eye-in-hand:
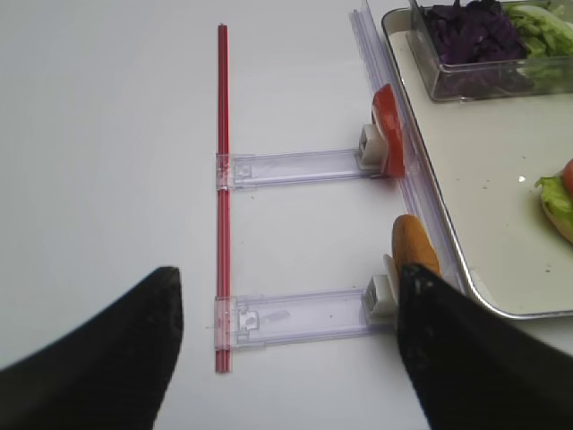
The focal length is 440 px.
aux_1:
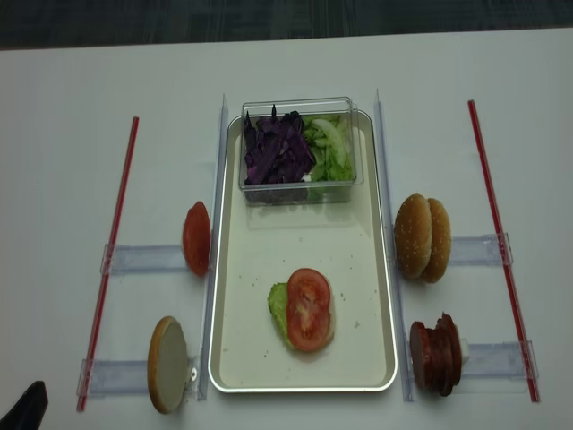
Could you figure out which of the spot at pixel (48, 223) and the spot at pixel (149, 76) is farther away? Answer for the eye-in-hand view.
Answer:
The spot at pixel (149, 76).
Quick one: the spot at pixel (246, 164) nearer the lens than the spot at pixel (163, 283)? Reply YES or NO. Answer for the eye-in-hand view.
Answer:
NO.
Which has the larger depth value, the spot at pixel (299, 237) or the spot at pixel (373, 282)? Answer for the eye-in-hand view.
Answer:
The spot at pixel (299, 237).
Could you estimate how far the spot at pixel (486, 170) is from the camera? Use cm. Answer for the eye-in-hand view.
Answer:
40.7 cm.
